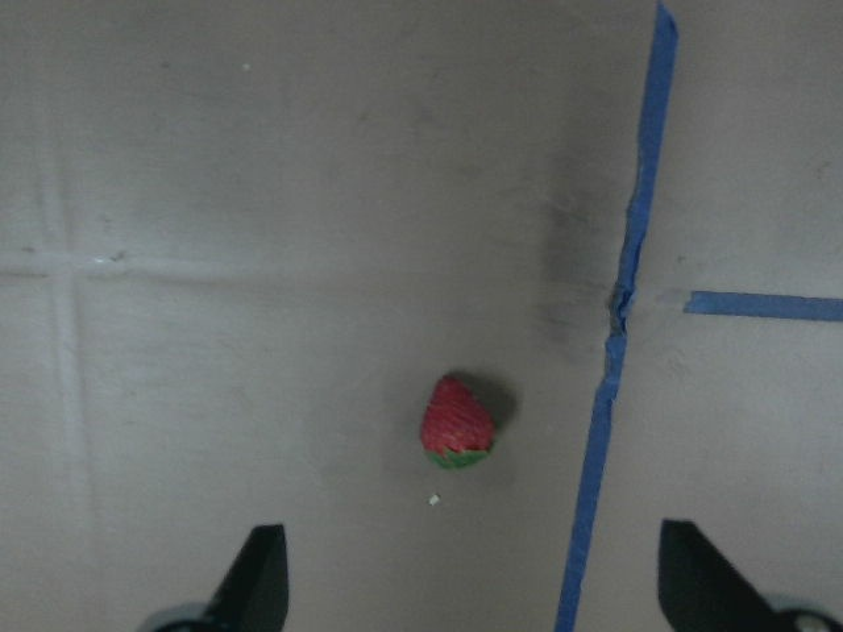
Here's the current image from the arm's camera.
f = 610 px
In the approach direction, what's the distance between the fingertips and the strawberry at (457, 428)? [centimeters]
6.8
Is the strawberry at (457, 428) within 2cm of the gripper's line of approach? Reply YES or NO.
YES.
